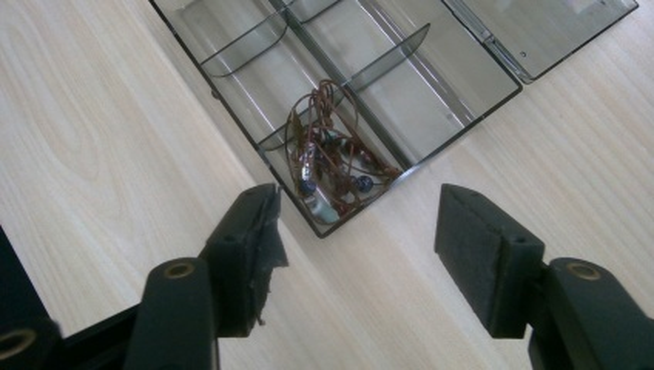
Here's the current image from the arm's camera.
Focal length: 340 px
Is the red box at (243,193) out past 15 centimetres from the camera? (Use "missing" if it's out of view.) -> missing
So how far away from us is the spot at pixel (93,198) in this picture? -> 20.6 centimetres from the camera.
What distance separates the box at (431,99) from the camera? (Use "missing" if it's out of view.) -> It's 20.7 centimetres away.
Estimate depth: the spot at pixel (347,265). -> Somewhere near 19.4 centimetres.
